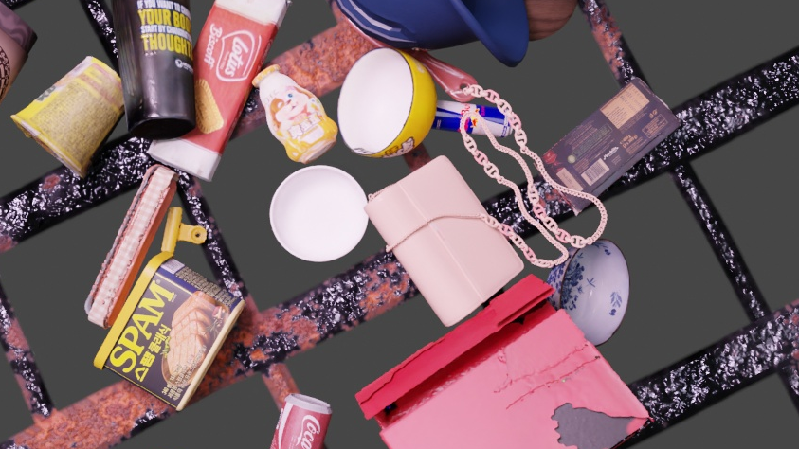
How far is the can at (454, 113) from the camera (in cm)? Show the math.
Endpoints: (433, 119), (510, 129)
True size: about 8.6 cm
Size in the image = sqrt((510 - 433)^2 + (129 - 119)^2) = 78 px
Focal length: about 870 px
Depth = focal length * true size / size in the image = 870 * 8.6 / 78 = 95.9 cm
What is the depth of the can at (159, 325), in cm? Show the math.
Endpoints: (202, 275), (138, 386)
True size: about 13.7 cm
Size in the image = sqrt((202 - 138)^2 + (386 - 275)^2) = 128 px
Depth = focal length * true size / size in the image = 870 * 13.7 / 128 = 93.1 cm
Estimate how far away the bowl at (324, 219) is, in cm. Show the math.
Endpoints: (269, 216), (368, 216)
True size: about 10.8 cm
Size in the image = 368 - 269 = 99 px
Depth = focal length * true size / size in the image = 870 * 10.8 / 99 = 94.9 cm
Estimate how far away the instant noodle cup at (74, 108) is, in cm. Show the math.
Endpoints: (110, 67), (44, 149)
True size: about 11.5 cm
Size in the image = sqrt((110 - 44)^2 + (149 - 67)^2) = 105 px
Depth = focal length * true size / size in the image = 870 * 11.5 / 105 = 95.3 cm
